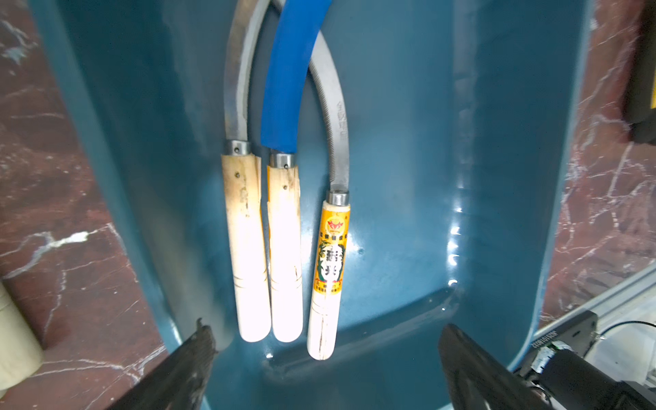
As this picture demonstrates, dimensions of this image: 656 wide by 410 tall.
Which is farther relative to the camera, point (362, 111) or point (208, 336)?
point (362, 111)

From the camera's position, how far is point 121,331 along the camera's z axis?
0.554 feet

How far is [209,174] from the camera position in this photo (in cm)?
15.0

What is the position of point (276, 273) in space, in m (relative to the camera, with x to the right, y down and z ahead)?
(-0.037, 0.046, 0.165)

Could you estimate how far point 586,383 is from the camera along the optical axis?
0.282m

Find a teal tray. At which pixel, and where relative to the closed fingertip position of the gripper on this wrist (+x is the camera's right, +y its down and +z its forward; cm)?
(408,170), offset (7.0, -7.8, 10.3)

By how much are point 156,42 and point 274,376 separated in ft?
0.763

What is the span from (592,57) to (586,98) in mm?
36

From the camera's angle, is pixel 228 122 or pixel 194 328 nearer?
pixel 194 328

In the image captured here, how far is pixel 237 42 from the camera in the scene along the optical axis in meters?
0.137

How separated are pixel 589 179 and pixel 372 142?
0.983 ft

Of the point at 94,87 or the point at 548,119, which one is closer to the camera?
the point at 94,87

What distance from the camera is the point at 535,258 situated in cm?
17.7

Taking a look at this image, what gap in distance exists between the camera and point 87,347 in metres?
0.165

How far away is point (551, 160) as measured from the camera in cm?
15.6

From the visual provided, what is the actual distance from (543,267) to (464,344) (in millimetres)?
148

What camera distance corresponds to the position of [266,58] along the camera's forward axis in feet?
0.486

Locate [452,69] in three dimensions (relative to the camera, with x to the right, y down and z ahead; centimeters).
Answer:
(10.2, -10.3, 18.7)
